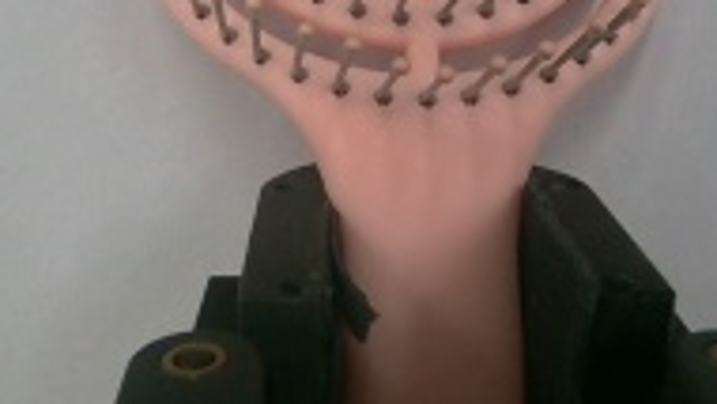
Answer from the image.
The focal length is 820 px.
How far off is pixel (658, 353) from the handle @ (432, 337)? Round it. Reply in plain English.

In the real scene, the handle @ (432, 337) and pixel (658, 353) are separated by 0.02 metres, point to point.

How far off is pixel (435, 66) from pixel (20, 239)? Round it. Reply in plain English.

In the real scene, pixel (20, 239) and pixel (435, 66) are separated by 0.06 metres, point to point.

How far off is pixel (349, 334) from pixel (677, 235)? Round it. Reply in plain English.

In the real scene, pixel (677, 235) and pixel (349, 334) are separated by 0.06 metres, point to point.

